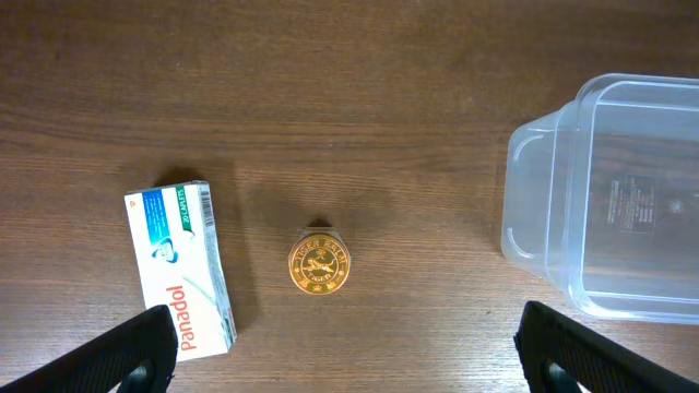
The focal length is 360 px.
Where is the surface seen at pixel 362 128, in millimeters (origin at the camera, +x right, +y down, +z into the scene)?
(9, -54, 278)

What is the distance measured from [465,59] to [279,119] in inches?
6.16

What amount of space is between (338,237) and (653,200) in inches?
10.62

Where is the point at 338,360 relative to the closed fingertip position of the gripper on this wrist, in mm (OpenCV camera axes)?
(-9, 95, 184)

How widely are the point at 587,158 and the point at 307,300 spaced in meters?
0.210

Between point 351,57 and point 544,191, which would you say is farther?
point 351,57

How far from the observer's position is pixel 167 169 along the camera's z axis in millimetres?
268

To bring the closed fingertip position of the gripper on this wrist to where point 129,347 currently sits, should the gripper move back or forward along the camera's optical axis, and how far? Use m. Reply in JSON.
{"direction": "back", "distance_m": 0.020}

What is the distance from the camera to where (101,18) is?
0.865 feet

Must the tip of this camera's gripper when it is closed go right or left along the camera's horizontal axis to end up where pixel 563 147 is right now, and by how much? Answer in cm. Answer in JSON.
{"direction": "right", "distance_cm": 12.8}

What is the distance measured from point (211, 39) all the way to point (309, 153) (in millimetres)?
114

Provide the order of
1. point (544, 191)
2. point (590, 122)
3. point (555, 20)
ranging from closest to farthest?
point (590, 122)
point (544, 191)
point (555, 20)

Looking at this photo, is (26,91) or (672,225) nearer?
(26,91)

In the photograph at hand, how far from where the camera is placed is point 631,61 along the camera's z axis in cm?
29.3

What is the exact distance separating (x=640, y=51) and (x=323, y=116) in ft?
0.888

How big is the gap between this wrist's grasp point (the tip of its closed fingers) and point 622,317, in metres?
0.183

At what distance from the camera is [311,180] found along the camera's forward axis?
0.905ft

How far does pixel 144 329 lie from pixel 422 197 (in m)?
0.228

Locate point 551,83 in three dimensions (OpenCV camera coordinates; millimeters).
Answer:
(164, -94, 289)

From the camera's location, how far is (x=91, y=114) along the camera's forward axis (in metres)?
0.264

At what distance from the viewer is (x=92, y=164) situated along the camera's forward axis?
0.264 meters

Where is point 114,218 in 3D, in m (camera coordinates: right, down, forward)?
(-0.179, 0.016, 0.266)

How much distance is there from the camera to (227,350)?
0.813 feet

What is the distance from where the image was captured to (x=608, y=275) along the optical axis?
29.4cm

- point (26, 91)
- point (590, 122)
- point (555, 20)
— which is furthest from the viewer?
point (555, 20)

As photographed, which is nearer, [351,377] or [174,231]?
[174,231]

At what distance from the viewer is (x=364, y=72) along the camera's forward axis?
10.94 inches
